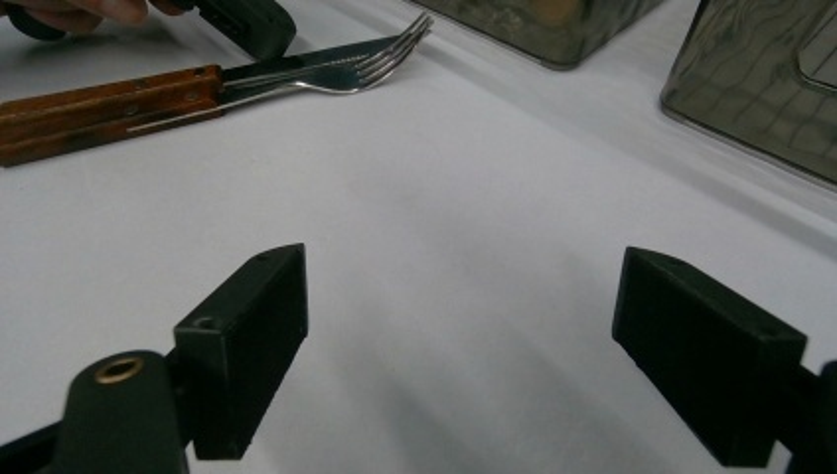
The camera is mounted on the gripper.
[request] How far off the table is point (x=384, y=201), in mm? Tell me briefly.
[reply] It's 0 mm up.
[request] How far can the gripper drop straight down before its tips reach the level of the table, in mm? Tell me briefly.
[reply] I'd estimate 26 mm.
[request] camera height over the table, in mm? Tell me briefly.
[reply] It's 121 mm up.
